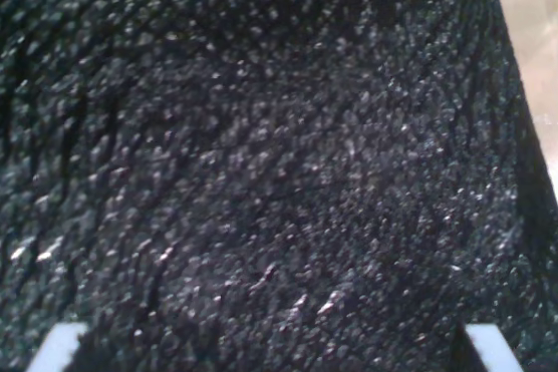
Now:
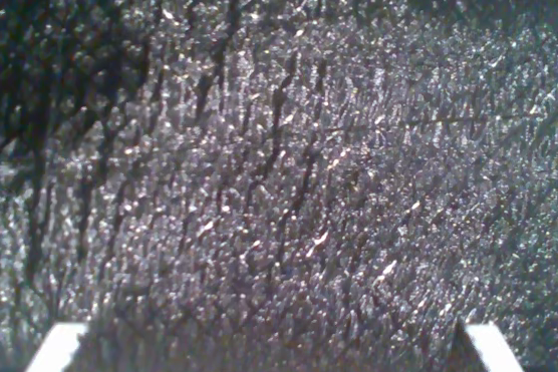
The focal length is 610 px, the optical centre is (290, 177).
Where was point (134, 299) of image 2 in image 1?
out of view
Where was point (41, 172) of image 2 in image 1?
out of view
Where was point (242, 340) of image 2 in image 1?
out of view
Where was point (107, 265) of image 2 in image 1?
out of view
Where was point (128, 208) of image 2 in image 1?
out of view
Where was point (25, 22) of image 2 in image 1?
out of view
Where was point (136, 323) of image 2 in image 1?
out of view
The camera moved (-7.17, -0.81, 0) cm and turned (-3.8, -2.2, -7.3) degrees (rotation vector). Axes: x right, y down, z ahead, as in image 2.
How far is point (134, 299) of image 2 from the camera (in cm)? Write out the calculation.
In image 1: out of view, so can't triangulate
Estimated depth ≈ 22.2 cm
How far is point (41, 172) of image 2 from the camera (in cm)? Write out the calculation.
In image 1: out of view, so can't triangulate
Estimated depth ≈ 23.0 cm
